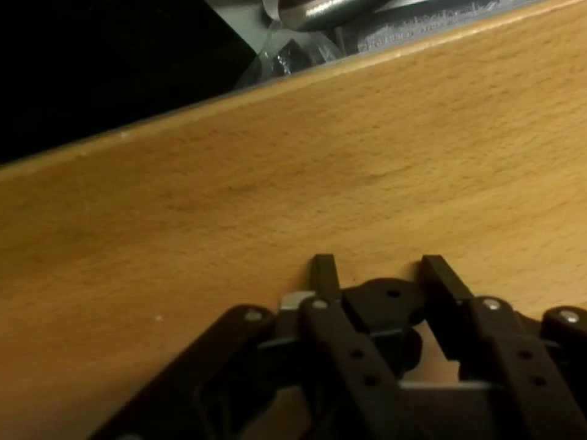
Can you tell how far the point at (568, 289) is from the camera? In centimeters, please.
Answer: Maybe 17.6 centimeters.
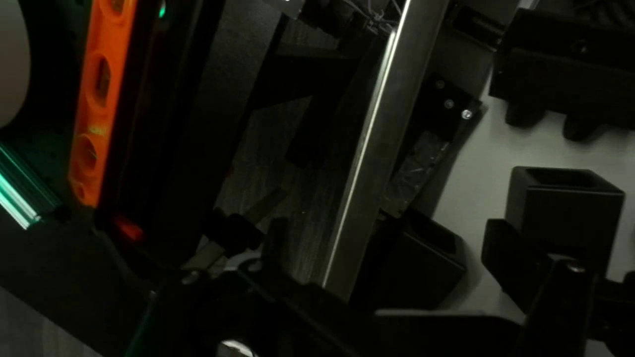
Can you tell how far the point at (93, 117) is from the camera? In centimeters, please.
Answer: Maybe 24.0 centimeters.
